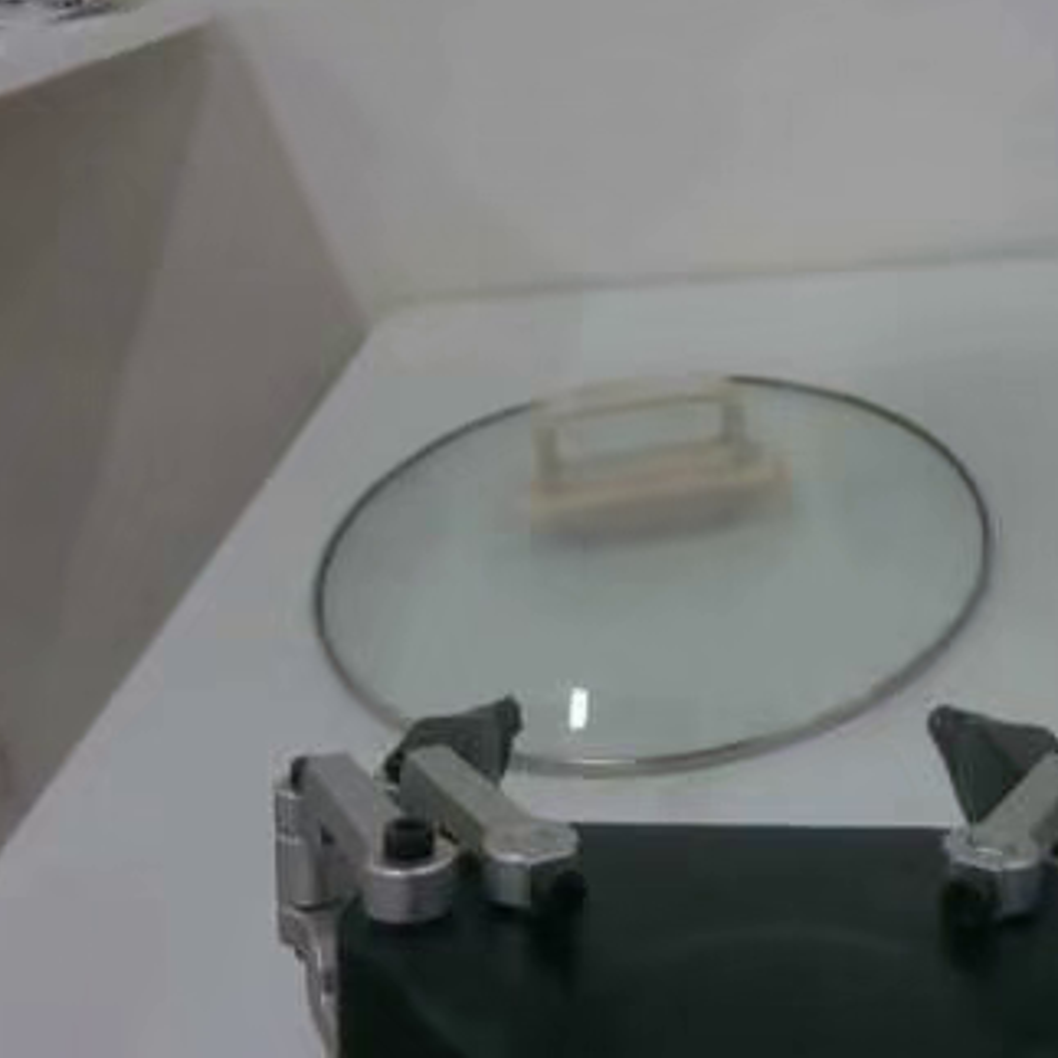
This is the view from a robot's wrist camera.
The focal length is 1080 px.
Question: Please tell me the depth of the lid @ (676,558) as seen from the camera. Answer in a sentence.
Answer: It's roughly 44.5 centimetres from the lens.

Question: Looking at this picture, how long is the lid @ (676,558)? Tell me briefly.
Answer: 27.1 centimetres.

